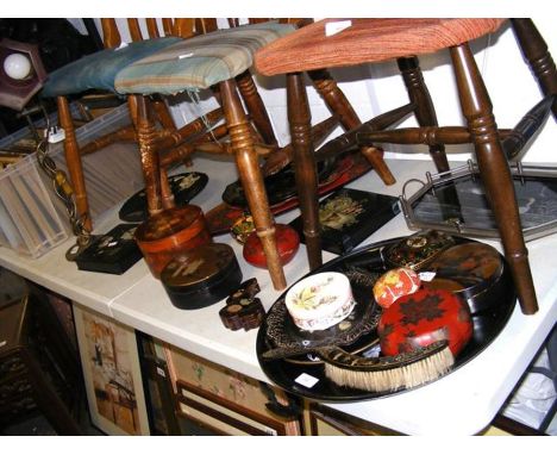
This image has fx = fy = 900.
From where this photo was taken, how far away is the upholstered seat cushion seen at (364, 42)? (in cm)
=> It's about 138 cm away.
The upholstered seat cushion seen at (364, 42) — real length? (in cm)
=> Roughly 39 cm.
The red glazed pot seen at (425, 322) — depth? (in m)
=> Its depth is about 1.41 m.
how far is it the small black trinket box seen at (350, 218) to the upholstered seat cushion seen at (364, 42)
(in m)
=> Best guess: 0.60 m.
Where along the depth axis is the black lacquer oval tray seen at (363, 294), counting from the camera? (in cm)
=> I'd estimate 161 cm.
